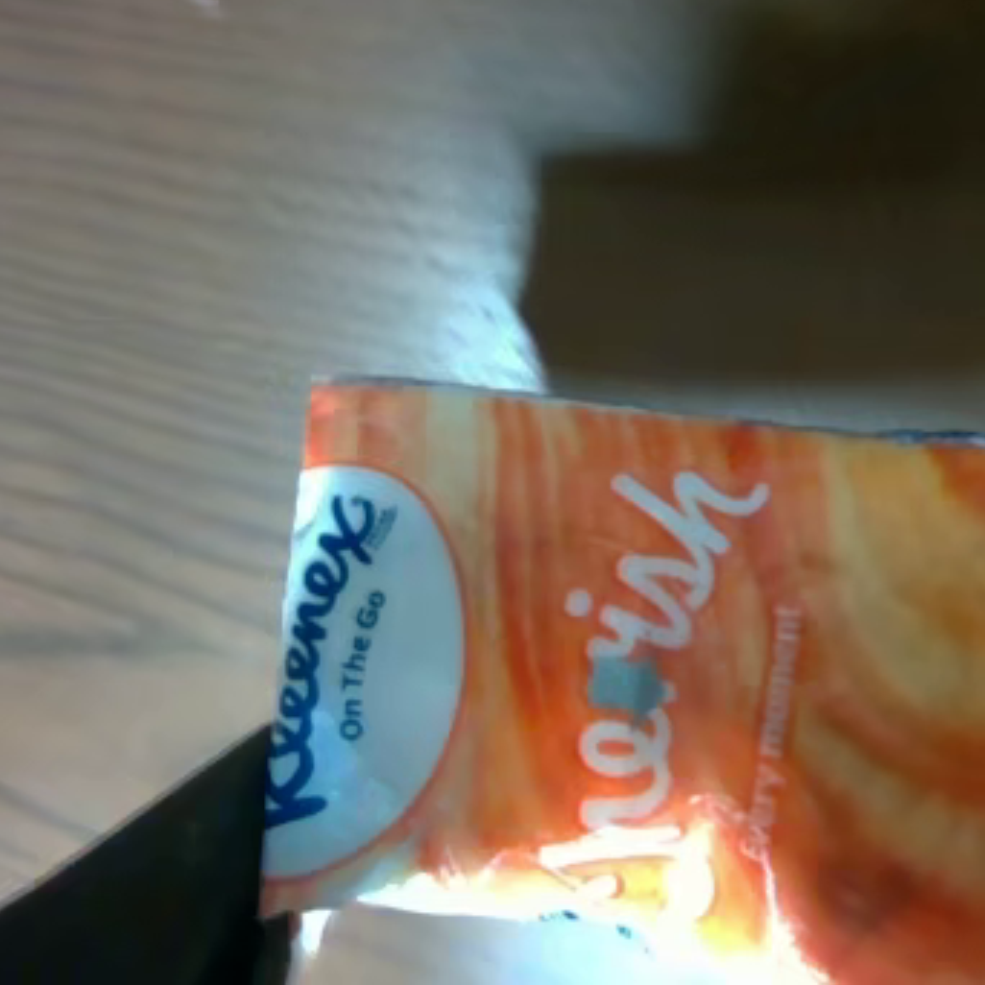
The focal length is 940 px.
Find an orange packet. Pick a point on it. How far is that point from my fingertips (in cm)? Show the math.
Where the fingertips would meet: pixel (623, 805), depth ≈ 9.5 cm
Orange packet: pixel (663, 707), depth ≈ 7.0 cm
Forward = object depth - fingertip depth = 7.0 - 9.5 = -2.5 cm
Right of the fingertips ≈ 0.3 cm
Down from the fingertips ≈ -1.7 cm
Total distance = sqrt(forward^2 + right^2 + down^2) = sqrt((-2.5)^2 + 0.3^2 + (-1.7)^2) = 3.0 cm
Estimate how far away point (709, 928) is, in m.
0.07
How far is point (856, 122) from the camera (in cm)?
11.0
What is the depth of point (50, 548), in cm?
17.4
